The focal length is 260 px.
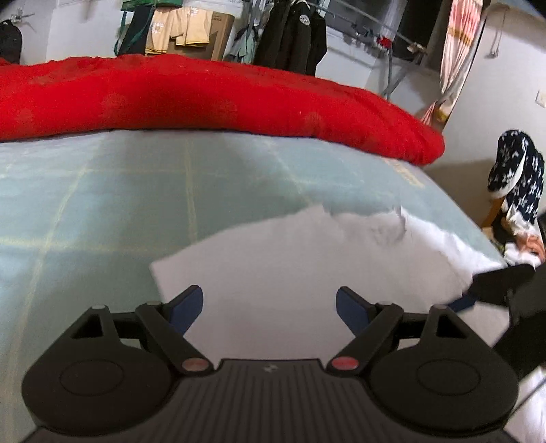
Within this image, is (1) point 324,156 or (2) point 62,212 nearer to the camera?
(2) point 62,212

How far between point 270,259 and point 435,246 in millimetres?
284

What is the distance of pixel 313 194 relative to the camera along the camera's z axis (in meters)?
0.362

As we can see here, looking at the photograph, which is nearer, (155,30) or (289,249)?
(289,249)

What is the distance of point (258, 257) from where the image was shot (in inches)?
9.03

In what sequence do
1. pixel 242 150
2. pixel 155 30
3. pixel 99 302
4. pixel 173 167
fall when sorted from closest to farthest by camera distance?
pixel 99 302
pixel 173 167
pixel 242 150
pixel 155 30

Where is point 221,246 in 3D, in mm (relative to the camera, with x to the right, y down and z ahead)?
(-43, 14, 227)

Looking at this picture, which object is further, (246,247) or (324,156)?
(324,156)

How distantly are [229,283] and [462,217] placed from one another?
64.8 centimetres

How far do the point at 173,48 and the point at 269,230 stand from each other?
1528 mm

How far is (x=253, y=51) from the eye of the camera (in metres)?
1.419

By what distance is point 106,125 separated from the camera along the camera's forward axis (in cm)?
35.7

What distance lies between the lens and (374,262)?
10.52 inches

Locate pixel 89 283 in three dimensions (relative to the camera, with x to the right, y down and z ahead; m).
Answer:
(-0.144, 0.042, 0.164)

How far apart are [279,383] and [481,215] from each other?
1770 mm

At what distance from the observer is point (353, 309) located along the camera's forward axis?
11.9 centimetres

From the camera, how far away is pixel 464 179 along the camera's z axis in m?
1.321

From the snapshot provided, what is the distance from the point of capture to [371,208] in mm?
381

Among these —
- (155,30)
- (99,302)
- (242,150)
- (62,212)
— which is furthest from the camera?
(155,30)

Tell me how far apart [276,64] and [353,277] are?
4.321ft

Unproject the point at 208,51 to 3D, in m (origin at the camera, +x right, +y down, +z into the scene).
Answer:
(-0.381, -1.123, 1.275)

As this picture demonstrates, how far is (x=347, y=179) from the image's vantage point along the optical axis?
44.0 centimetres

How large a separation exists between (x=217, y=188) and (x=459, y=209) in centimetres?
66.8
